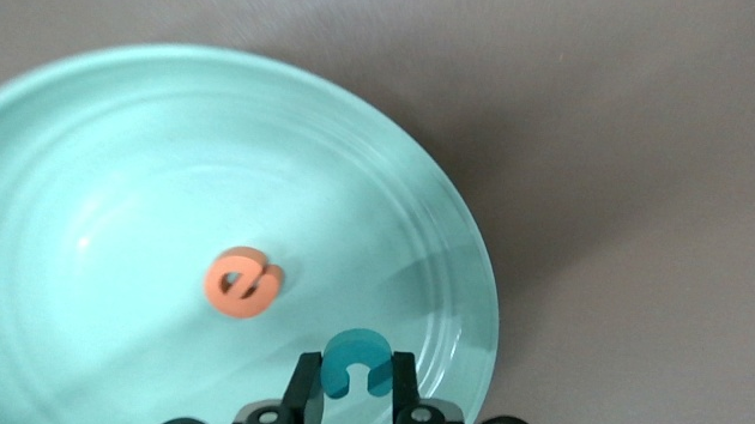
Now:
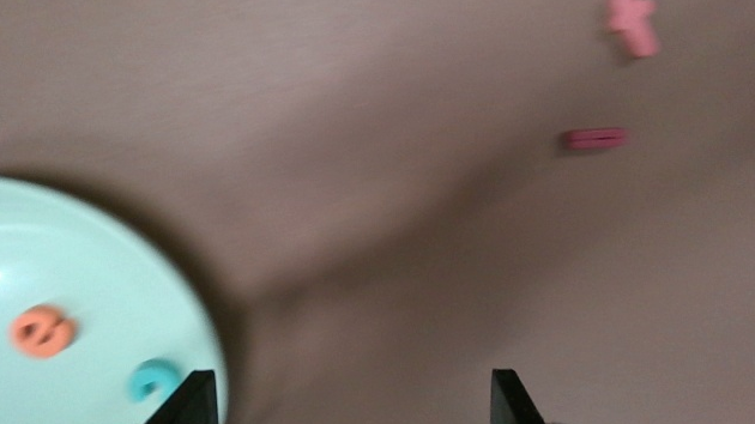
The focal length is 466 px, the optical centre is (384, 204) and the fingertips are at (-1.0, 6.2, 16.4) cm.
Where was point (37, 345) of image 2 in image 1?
[239, 301]
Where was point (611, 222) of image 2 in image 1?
out of view
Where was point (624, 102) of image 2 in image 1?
out of view
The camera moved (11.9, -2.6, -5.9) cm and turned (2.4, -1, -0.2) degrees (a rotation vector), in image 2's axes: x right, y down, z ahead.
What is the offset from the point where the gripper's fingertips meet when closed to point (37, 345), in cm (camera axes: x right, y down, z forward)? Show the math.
Same point in image 1: (239, 301)
Lens distortion: small
With the camera's turn undone = (239, 301) rotated by (-2.4, 1, 0.2) degrees = (246, 320)
Parallax in x = 246 − 37 = 209 px
Pixels from centre = 246 − 384 = -138 px
Depth = (focal length × move right − pixels from centre × move ahead) ÷ parallax = (466 × 11.9 − (-138) × (-5.9)) ÷ 209 = (5545.4 − 814.2) ÷ 209 = 4731.2 ÷ 209 = 22.6 cm
Right of the camera ≈ -17.0 cm
Down from the camera ≈ 7.0 cm
From the fingertips = (right, down, depth) − fingertips = (-17.0, 7.0, 22.6) − (-1.0, 6.2, 16.4) = (-16.0, 0.8, 6.2) cm
Between the fingers? no
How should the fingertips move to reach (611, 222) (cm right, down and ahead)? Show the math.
Same point in image 1: out of view, so can't triangulate
Depth ≈ 23.7 cm
Right of the camera = (x − centre x) × depth ÷ focal length = (611 − 384) × 23.7 ÷ 466 = 11.5 cm
Down from the camera = (y − centre y) × depth ÷ focal length = (222 − 204) × 23.7 ÷ 466 = 0.9 cm
From the fingertips = (right, down, depth) − fingertips = (11.5, 0.9, 23.7) − (-1.0, 6.2, 16.4) = (12.5, -5.3, 7.3) cm
Between the fingers? no
